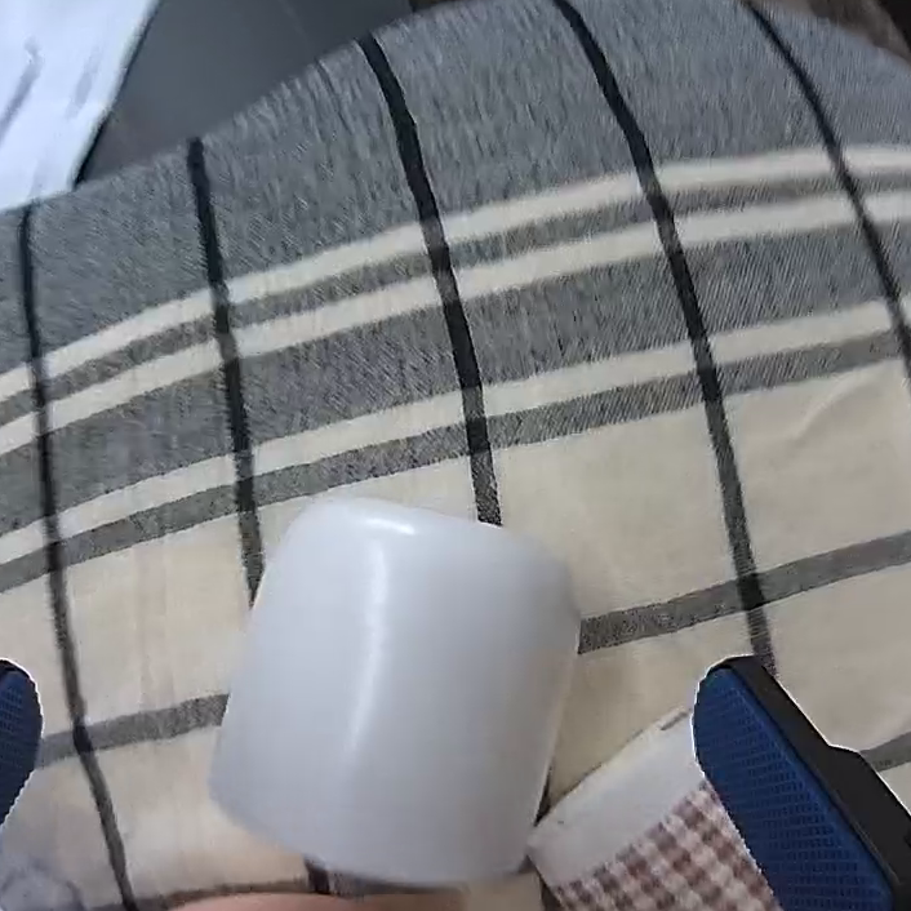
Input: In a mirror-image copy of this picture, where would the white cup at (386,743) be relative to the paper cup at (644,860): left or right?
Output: right
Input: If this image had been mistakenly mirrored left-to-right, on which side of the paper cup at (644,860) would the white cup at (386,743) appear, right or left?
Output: right
